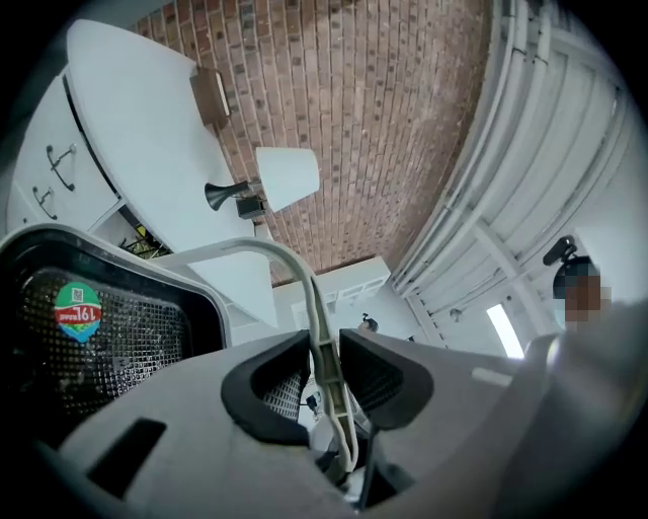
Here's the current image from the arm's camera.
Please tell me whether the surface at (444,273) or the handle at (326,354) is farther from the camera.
surface at (444,273)

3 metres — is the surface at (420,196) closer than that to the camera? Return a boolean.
True

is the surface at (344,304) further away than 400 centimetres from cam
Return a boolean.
False

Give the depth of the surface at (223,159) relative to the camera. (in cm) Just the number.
64.4

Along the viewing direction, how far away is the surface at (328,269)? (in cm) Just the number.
178.4

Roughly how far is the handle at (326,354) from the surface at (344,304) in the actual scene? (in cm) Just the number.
218.0

